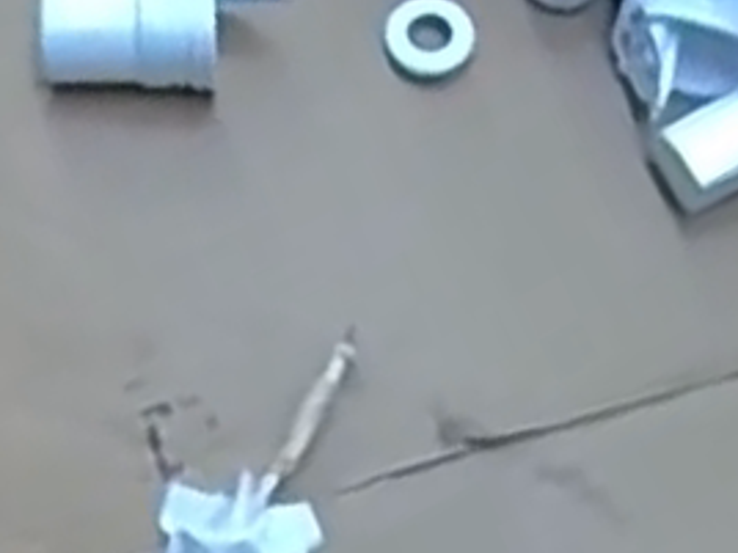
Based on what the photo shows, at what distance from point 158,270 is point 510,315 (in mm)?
87

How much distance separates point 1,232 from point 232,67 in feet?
0.239

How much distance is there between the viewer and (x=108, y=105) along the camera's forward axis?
0.453 meters

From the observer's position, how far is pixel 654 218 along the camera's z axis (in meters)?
0.469

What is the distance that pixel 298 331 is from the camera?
0.437m

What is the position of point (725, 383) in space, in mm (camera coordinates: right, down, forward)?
(89, 27, 454)

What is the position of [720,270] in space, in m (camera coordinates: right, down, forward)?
(0.089, -0.001, 0.464)

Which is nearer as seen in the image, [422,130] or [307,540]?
[307,540]

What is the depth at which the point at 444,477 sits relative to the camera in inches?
17.12

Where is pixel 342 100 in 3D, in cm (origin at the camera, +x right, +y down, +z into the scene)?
(-0.7, -4.5, 46.4)

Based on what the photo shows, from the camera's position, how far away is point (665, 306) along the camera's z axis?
0.459m

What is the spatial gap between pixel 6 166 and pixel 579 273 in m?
0.145

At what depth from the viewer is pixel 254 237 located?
444mm

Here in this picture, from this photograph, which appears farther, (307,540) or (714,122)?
(714,122)

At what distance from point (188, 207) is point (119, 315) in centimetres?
3.3

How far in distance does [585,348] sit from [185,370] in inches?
3.89

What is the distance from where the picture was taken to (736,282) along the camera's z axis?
1.521 feet

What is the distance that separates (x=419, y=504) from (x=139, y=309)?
81mm

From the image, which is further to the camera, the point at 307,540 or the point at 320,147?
the point at 320,147

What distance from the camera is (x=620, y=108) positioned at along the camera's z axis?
18.61 inches

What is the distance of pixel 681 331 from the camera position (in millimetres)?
458
